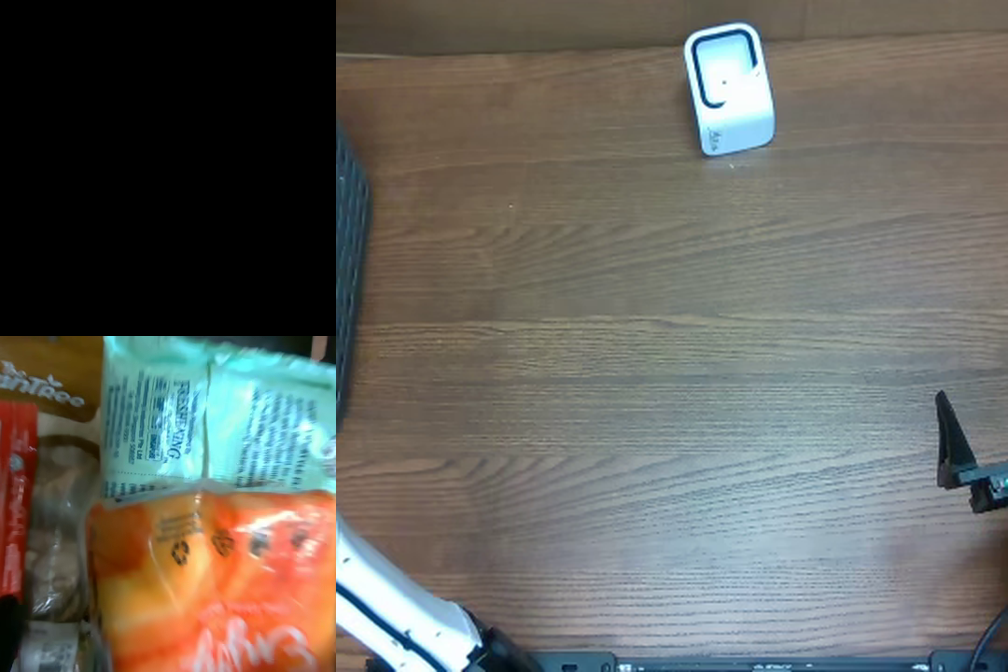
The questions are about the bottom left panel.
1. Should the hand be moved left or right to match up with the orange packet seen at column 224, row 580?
Right
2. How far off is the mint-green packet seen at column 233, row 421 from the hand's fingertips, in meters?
0.060 meters
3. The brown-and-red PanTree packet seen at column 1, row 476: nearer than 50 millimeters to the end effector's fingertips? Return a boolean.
False
